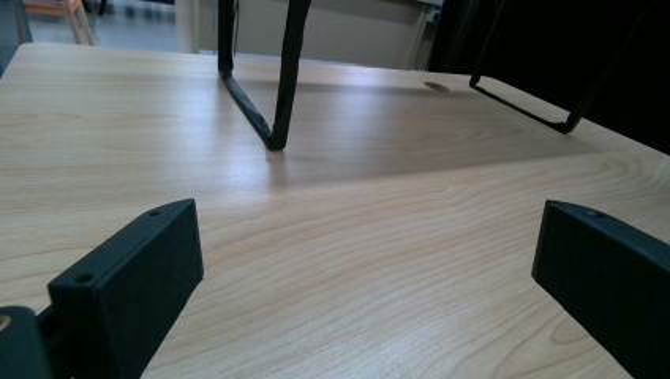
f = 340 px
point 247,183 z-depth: 247 millimetres
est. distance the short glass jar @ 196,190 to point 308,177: not in this picture
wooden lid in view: no
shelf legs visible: yes
